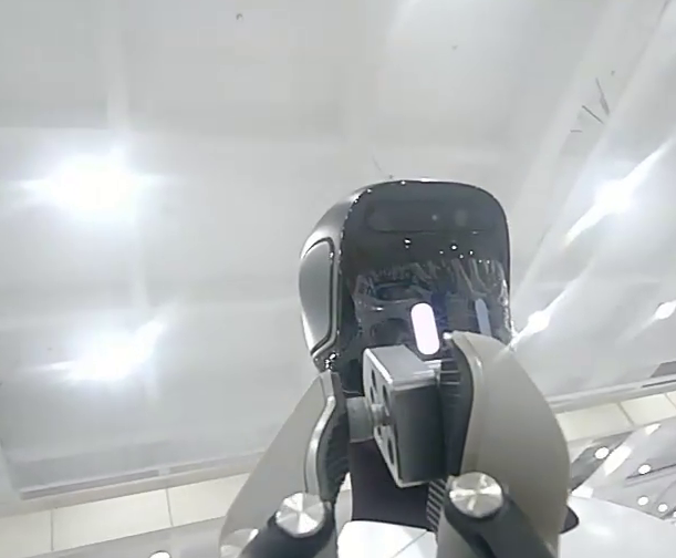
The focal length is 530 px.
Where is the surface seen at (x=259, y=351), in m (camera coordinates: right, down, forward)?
(-0.579, 0.568, 4.358)

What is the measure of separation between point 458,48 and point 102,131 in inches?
86.73

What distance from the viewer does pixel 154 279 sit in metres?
3.870

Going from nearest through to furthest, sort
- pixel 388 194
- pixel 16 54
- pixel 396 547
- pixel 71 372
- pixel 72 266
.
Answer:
pixel 396 547 < pixel 388 194 < pixel 16 54 < pixel 72 266 < pixel 71 372

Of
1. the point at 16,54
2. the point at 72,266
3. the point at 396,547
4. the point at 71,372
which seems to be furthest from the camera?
the point at 71,372

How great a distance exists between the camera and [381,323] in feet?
1.208

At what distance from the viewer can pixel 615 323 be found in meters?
4.980

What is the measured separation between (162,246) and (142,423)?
1.694 m

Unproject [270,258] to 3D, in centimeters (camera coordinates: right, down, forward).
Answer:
(-42.8, -16.2, 395.0)

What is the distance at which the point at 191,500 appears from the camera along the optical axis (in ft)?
14.811

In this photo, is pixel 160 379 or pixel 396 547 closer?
pixel 396 547

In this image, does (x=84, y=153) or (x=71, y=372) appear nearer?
(x=84, y=153)

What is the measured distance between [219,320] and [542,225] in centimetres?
263.7

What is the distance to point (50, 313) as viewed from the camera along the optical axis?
3.854m

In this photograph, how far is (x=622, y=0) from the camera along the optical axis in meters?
3.400

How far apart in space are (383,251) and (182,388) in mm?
4301

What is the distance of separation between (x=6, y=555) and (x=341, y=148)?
4091 millimetres

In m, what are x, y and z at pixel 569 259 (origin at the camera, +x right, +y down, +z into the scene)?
(2.019, -0.189, 4.448)

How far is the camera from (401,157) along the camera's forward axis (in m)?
3.755

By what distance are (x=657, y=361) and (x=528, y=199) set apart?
278.7 cm

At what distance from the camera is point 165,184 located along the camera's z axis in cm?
356.4

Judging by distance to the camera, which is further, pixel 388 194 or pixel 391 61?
pixel 391 61

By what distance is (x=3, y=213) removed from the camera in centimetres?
347.4
